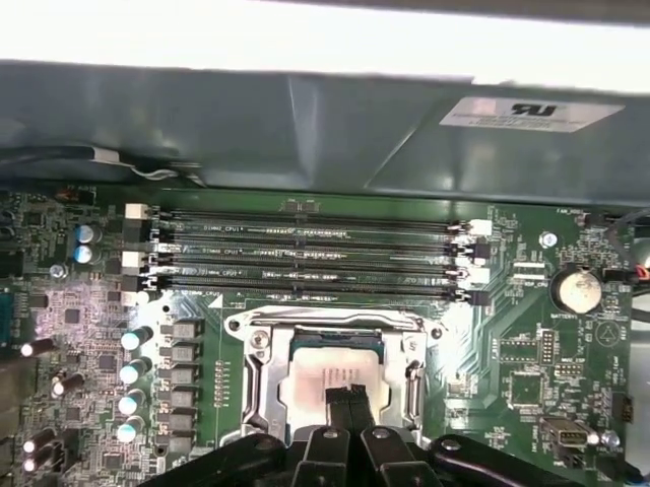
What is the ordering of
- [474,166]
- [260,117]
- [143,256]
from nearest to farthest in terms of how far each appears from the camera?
[260,117], [474,166], [143,256]

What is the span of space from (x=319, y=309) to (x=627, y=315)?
0.491 ft

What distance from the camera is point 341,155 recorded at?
124 millimetres

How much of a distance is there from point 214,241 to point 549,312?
16.2 centimetres

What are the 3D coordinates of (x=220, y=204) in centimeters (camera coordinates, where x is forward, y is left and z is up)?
(18.6, 4.7, 2.0)

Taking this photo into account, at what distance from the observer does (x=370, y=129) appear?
3.78 inches

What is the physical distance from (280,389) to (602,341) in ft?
0.512

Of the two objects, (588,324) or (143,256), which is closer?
(143,256)

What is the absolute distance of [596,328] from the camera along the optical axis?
193 millimetres

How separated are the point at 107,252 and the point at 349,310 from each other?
11.5 centimetres

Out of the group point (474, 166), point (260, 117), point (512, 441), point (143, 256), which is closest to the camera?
point (260, 117)

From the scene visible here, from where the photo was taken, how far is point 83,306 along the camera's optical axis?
0.185 m

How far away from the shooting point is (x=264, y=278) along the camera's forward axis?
0.611ft

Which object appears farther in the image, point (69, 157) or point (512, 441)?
point (512, 441)

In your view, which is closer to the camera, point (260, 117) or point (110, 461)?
point (260, 117)

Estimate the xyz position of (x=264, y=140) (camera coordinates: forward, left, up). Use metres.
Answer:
(0.116, 0.017, 0.031)

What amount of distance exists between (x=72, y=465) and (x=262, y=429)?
0.087 metres

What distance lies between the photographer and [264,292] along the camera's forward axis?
18.7 cm

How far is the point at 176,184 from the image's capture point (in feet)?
0.604

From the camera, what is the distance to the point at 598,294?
0.613 ft

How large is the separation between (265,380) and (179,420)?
0.042 meters

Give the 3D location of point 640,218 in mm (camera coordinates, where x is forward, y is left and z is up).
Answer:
(205, -164, 15)

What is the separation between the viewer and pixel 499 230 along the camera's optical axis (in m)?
0.191
